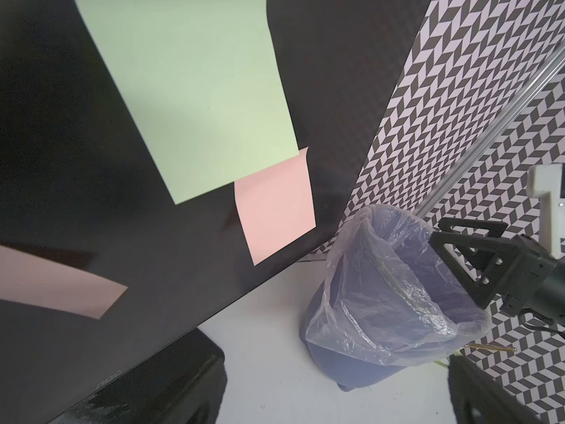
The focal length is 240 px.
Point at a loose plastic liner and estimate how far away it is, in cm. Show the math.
Pixel: (360, 235)
Opposite edges: (327, 268), (491, 319)
Apparent size = √((491 − 327)² + (319 − 268)²) = 172 px
Actual size ≈ 24.5 cm
Depth = focal length × actual size / apparent size = 240 × 24.5 / 172 = 34.2 cm
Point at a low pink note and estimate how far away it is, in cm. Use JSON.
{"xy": [37, 286], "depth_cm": 10.0}
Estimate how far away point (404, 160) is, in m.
0.579
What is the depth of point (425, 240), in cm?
46.6
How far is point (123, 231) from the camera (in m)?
0.116
